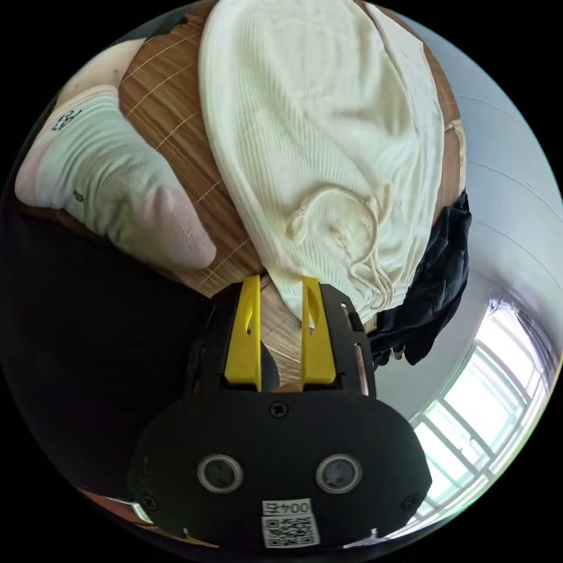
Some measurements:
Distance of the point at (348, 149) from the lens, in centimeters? About 12.3 cm.
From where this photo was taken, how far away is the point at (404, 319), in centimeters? About 38.4 cm.
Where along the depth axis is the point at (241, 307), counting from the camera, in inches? About 3.6 in.
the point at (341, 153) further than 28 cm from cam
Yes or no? No.
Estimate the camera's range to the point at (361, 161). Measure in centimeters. About 13.4 cm.
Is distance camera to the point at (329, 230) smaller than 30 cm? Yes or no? Yes.
